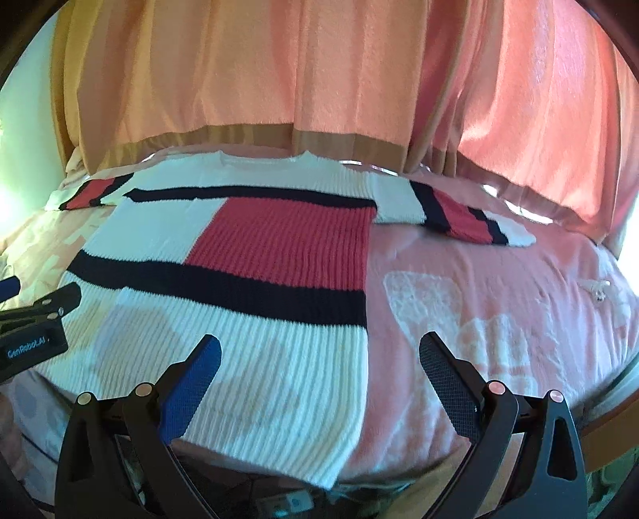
Prompt: Please compute the straight-line distance between the point at 237,465 and the bed located at 499,303. (in inches) Roughly is fine.
Response: 14

Prompt: Figure out the depth difference between the point at 243,143 and the closer bed located at 499,303
(in inches) Roughly is fine.
Response: 11

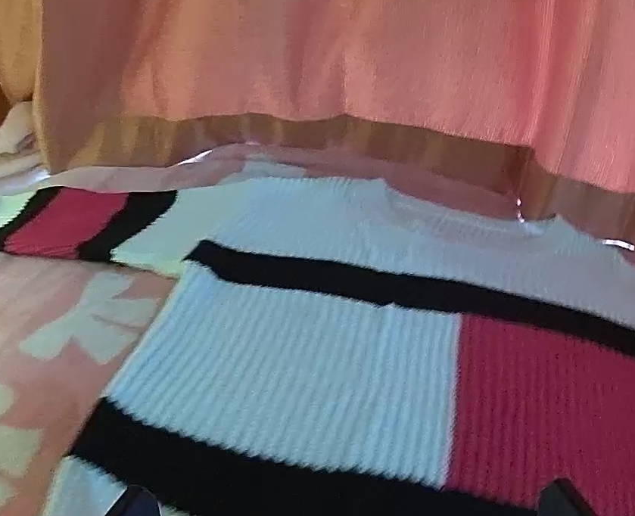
Prompt: Please compute the straight-line distance between the point at 93,295 and the white knit sweater located at 317,380. (in inches) Roughly is fine.
Response: 8

Prompt: Figure out the depth difference between the point at 284,67 and the closer white knit sweater located at 317,380
(in inches) Roughly is fine.
Response: 9

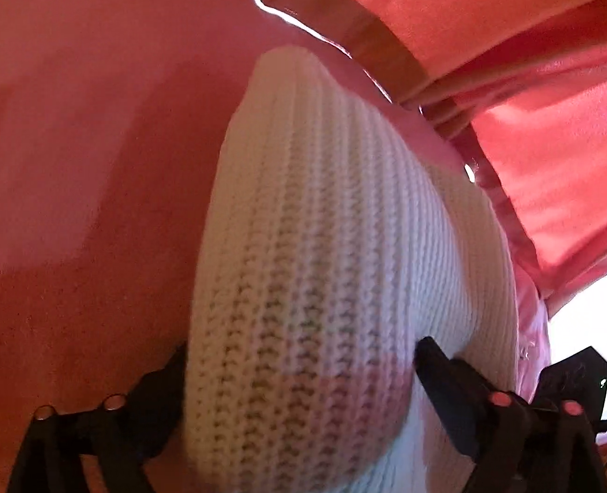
Prompt: Please compute the straight-line distance between the wooden bed rail located at 381,45 and the point at 443,374. (in inches) Roughly is fine.
Response: 16

Prompt: Figure out the depth difference between the wooden bed rail located at 381,45 and the closer thick white knitted sweater located at 307,260
(in inches) Roughly is fine.
Response: 9

